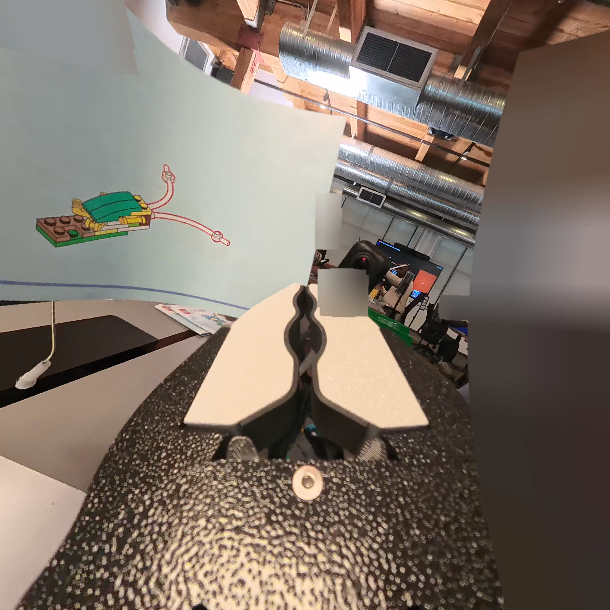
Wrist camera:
Looking at this photo, what's the depth of the spot at x=507, y=29 in m? Round it.
2.3 m
How far from the camera would you say the spot at x=389, y=50 is in m? Round it.
2.2 m
Let me know the depth of the spot at x=241, y=66. (in m) Round it.
3.2 m
the camera and the spot at x=388, y=170 less than 9 m apart? Write 1 for yes and 0 for no.
1
Which is farther from the spot the photo was taken from, the spot at x=148, y=127 or the spot at x=264, y=142?
the spot at x=264, y=142
So is the spot at x=174, y=517 further from the camera than 0.03 m, would you say? Write 1 for yes and 0 for no.
1
